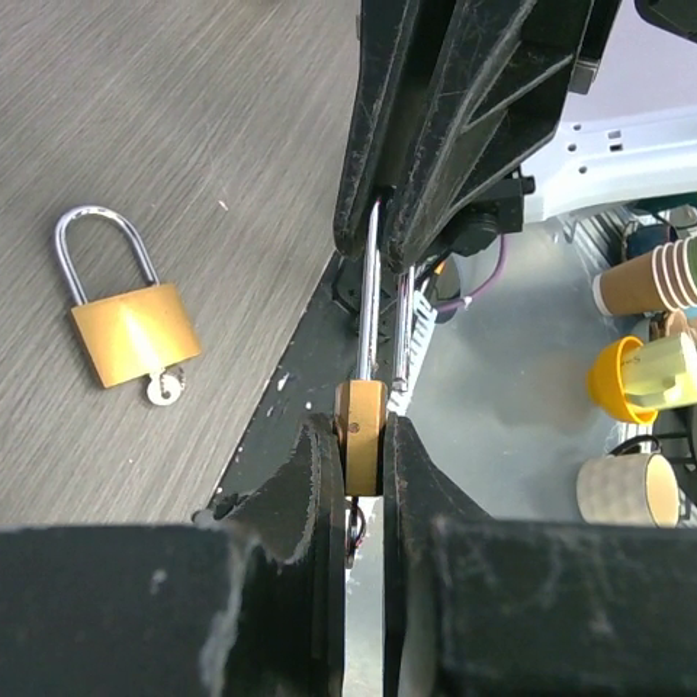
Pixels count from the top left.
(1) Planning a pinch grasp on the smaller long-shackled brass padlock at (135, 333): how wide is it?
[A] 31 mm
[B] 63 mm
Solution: [B]
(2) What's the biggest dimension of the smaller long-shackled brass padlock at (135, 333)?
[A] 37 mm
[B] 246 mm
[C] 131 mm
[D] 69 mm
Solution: [C]
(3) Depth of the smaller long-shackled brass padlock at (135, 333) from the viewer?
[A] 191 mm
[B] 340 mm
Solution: [B]
